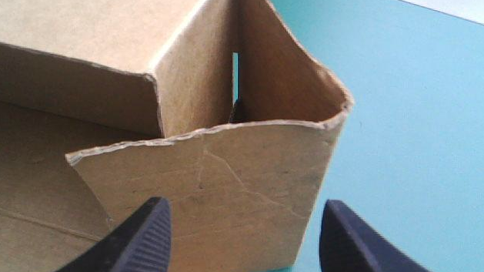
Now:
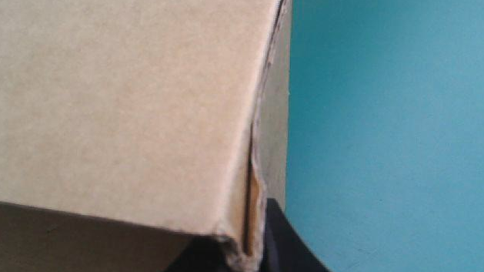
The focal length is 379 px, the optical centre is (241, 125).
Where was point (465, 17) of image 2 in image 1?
[321, 10]
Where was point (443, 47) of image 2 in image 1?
[306, 31]
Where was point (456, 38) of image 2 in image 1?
[315, 25]
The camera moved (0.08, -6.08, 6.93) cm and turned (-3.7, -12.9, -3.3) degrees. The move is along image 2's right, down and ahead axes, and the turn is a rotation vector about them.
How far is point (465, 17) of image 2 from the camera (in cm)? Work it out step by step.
In image 1: (321, 10)
Lens distortion: small
With the camera's turn undone = (321, 10) rotated by (3.7, 12.9, 3.3) degrees = (428, -20)
Shift in x = 428 − 465 = -37 px
Pixels from centre = 428 − 241 = 187 px
Depth = (focal length × move right − pixels from centre × move ahead) / shift = (379 × 0.08 − 187 × 6.93) / (-37) = (30.32 − 1295.91) / (-37) = -1265.59 / (-37) = 34.2 cm
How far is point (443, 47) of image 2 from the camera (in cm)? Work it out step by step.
In image 1: (306, 31)
Lens distortion: small
With the camera's turn undone = (306, 31) rotated by (3.7, 12.9, 3.3) degrees = (408, 4)
Shift in y = 4 − 47 = -43 px
Pixels from centre = 4 − 125 = -121 px
Depth = (focal length × move down − pixels from centre × move ahead) / shift = (379 × (-6.08) − (-121) × 6.93) / (-43) = (-2304.32 − (-838.53)) / (-43) = -1465.79 / (-43) = 34.1 cm
